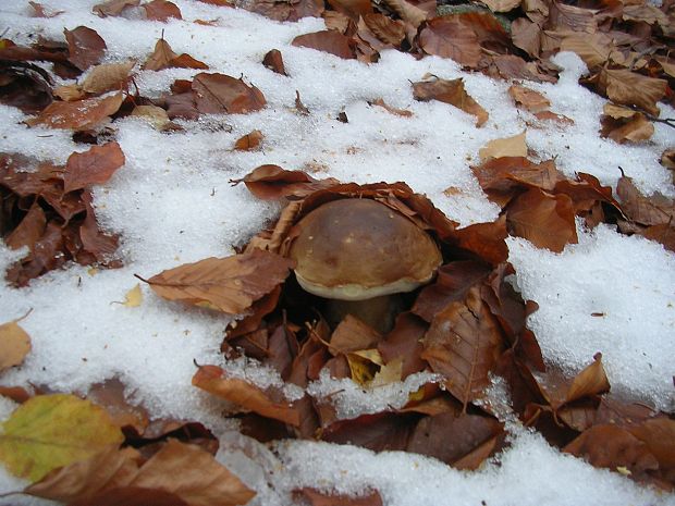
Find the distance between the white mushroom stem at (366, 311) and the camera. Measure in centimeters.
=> ~42.8 centimeters
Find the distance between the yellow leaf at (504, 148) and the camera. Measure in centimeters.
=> ~52.6 centimeters
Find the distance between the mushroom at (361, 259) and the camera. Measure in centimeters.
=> ~38.9 centimeters
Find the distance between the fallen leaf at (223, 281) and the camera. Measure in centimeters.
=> ~39.6 centimeters
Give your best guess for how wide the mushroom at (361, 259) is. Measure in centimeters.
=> ~7.3 centimeters
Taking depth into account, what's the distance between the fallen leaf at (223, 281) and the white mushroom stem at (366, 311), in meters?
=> ~0.082 meters
